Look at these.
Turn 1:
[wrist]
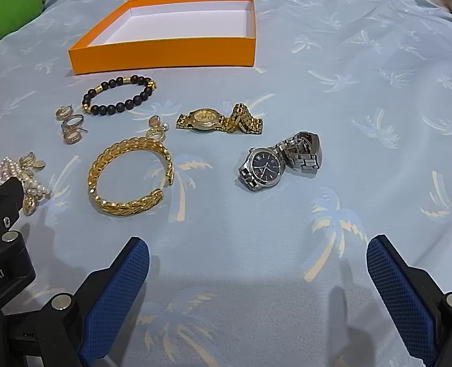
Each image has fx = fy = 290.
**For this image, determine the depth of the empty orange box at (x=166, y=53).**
27.0 centimeters

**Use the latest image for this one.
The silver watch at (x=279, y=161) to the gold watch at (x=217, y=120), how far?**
5.9 centimeters

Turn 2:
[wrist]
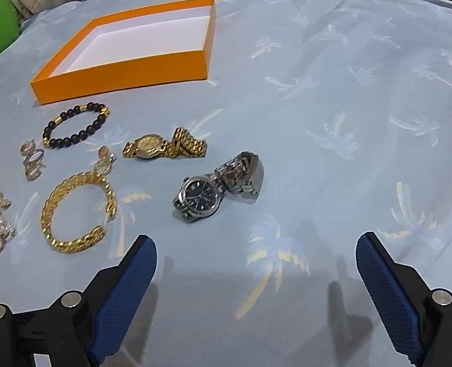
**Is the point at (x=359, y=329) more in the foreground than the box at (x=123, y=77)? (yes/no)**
Yes

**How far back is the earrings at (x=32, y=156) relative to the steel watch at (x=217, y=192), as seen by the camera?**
5.3 centimeters

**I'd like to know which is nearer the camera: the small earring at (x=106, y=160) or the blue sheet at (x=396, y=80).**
The small earring

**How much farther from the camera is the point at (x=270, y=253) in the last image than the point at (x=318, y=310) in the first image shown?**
2.8 centimeters

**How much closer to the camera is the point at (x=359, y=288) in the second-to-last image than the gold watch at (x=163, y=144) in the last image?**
7.9 centimeters

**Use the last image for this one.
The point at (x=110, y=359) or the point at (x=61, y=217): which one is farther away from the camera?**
The point at (x=61, y=217)

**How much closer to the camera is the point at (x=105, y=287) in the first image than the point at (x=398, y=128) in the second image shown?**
11.9 centimeters

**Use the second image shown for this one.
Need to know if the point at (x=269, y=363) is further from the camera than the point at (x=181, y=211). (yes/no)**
No

